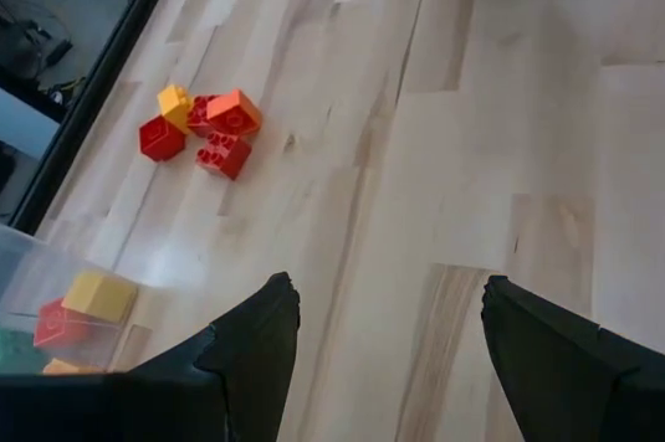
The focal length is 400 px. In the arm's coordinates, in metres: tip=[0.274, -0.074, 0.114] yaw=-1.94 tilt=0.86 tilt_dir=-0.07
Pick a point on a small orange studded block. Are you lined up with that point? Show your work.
Small orange studded block: at (234, 113)
Spot straight below the gripper: (451, 357)
Offset right in the image ~ -0.152 m
Offset up in the image ~ 0.195 m
Image right, in the arm's axes = (cos(yaw), sin(yaw)) = (cos(-1.94), sin(-1.94)) = (-0.361, -0.933)
Image up, in the arm's axes = (-sin(yaw), cos(yaw)) = (0.933, -0.361)
Move = offset right * image right + offset up * image up = -0.152 * (-0.361, -0.933) + 0.195 * (0.933, -0.361) = (0.237, 0.071) m
Target = tip + move = (0.274, -0.074) + (0.237, 0.071) = (0.511, -0.003) m
Distance to move = sqrt(0.237**2 + 0.071**2) = 0.247 m
Lined up (within 0.02 m)? 0.247 >= 0.02, so no
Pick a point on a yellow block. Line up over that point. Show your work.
Yellow block: at (101, 294)
Spot straight below the gripper: (451, 357)
Offset right in the image ~ -0.249 m
Offset up in the image ~ 0.054 m
Image right, in the arm's axes = (cos(yaw), sin(yaw)) = (cos(-1.94), sin(-1.94)) = (-0.361, -0.933)
Image up, in the arm's axes = (-sin(yaw), cos(yaw)) = (0.933, -0.361)
Move = offset right * image right + offset up * image up = -0.249 * (-0.361, -0.933) + 0.054 * (0.933, -0.361) = (0.140, 0.213) m
Target = tip + move = (0.274, -0.074) + (0.140, 0.213) = (0.414, 0.139) m
Distance to move = sqrt(0.140**2 + 0.213**2) = 0.255 m
Lined up before moving (within 0.02 m)? 0.255 >= 0.02, so no
